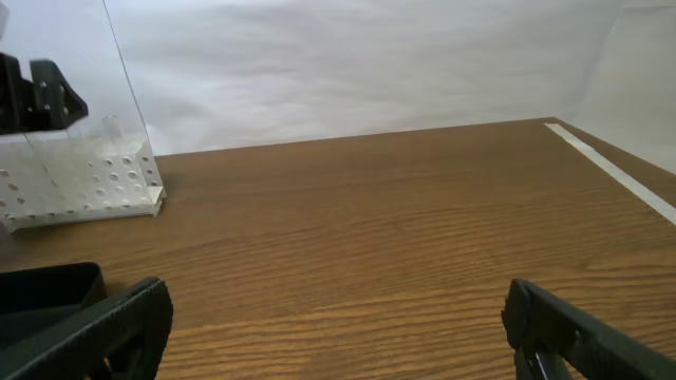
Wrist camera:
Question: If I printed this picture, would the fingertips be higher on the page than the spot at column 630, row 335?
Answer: Yes.

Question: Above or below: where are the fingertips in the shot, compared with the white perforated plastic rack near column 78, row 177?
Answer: In the shot, the fingertips are below the white perforated plastic rack near column 78, row 177.

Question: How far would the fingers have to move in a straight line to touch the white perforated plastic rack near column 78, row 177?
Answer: From the end effector fingertips to the white perforated plastic rack it is 44.4 centimetres.

